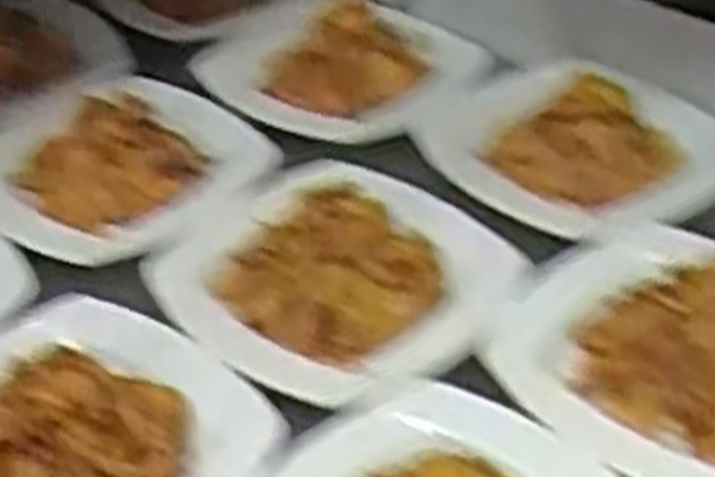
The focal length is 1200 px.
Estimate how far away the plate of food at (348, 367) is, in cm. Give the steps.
Endpoints: (225, 206), (458, 363)
Real size: about 17.9 cm
Size in the image = sqrt((458 - 225)^2 + (363 - 206)^2) = 281 px
Depth = focal length * real size / size in the image = 1200 * 17.9 / 281 = 76.4 cm
